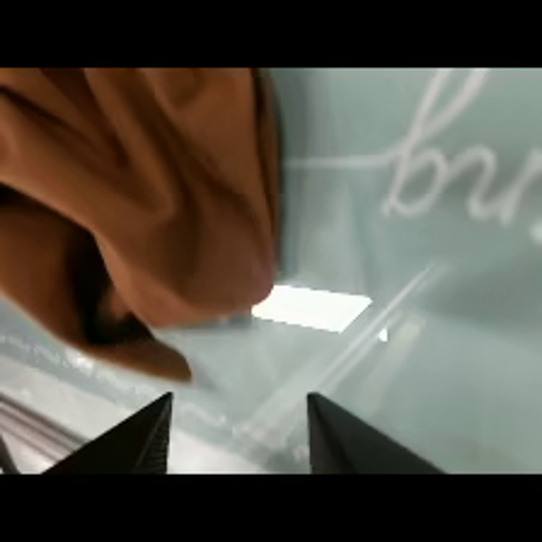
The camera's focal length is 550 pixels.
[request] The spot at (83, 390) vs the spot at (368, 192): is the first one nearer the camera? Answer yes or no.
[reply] No.
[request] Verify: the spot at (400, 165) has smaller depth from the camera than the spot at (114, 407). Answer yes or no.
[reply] Yes.
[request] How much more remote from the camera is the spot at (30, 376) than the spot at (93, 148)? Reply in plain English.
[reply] The distance from the camera to the spot at (30, 376) minus the distance to the spot at (93, 148) comes out to 0.276 m.
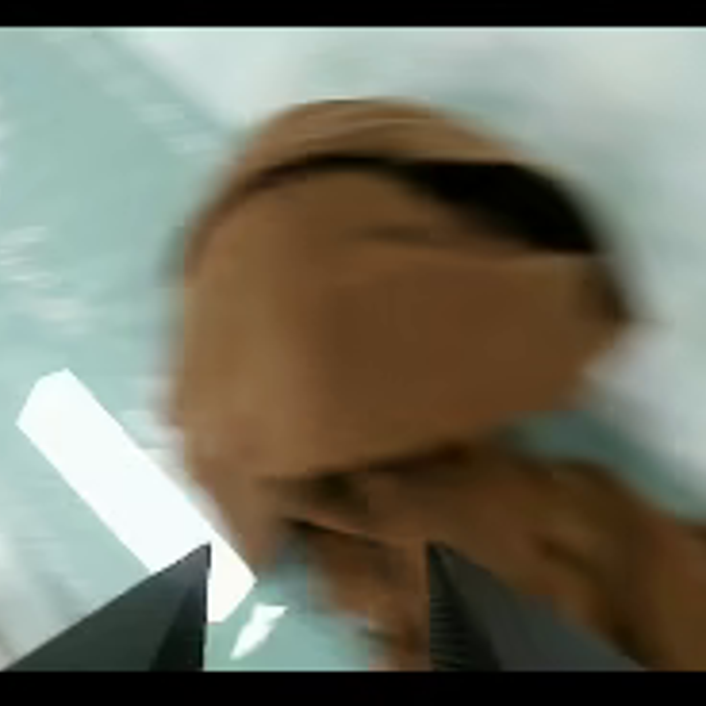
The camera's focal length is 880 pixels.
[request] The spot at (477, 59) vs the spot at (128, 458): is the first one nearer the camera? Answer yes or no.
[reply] Yes.
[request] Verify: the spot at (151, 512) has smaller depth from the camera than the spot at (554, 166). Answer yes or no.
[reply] No.
